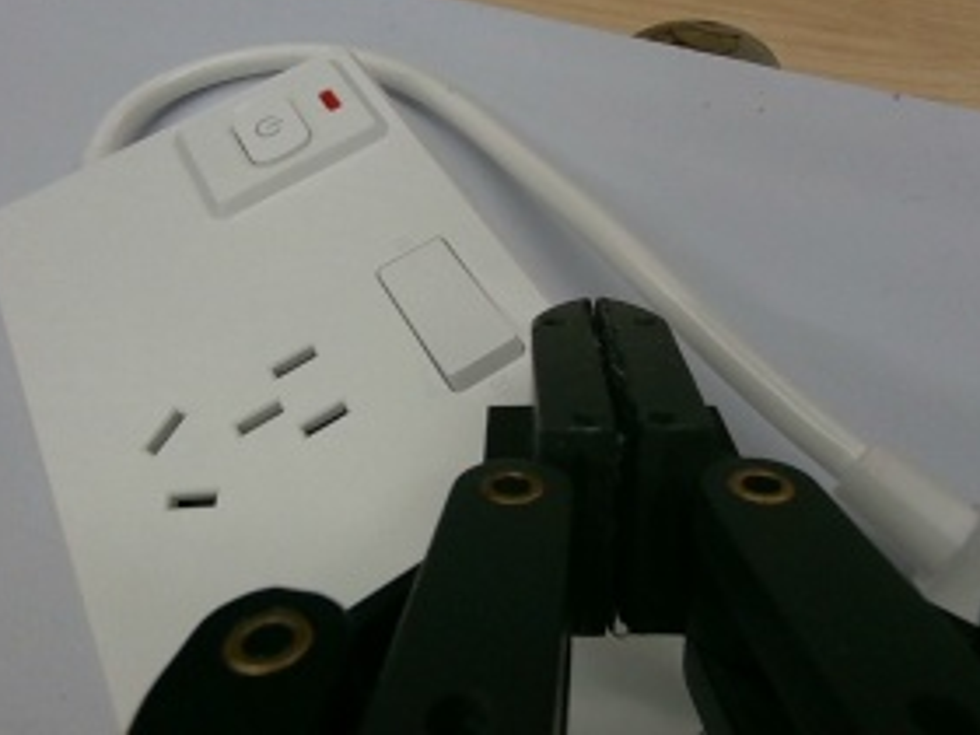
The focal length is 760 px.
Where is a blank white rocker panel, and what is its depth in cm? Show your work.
Position in the image: (446, 313)
Edges: (417, 334), (481, 291)
Span in the image = sqrt((481 - 417)**2 + (334 - 291)**2) = 77 px
Actual span ~ 1.3 cm
Distance = focal length * actual span / span in the image = 760 * 1.3 / 77 = 12.8 cm
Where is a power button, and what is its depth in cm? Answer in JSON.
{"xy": [264, 127], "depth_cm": 15.5}
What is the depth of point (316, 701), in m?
0.052
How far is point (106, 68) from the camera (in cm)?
21.3
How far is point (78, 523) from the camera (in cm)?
11.7
